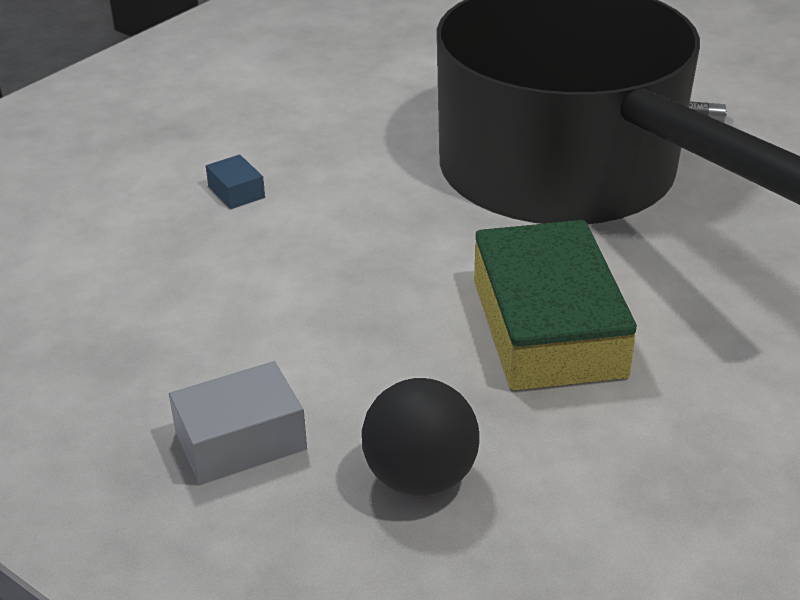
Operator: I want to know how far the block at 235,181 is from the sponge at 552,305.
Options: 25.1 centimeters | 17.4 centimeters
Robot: 25.1 centimeters
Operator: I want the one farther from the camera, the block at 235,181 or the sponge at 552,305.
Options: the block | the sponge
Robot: the block
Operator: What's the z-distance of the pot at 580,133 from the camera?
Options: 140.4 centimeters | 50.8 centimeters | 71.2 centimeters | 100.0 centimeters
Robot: 71.2 centimeters
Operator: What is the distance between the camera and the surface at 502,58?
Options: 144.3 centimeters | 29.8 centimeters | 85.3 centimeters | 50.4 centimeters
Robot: 85.3 centimeters
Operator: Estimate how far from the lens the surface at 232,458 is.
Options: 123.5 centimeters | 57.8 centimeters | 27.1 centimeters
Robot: 57.8 centimeters
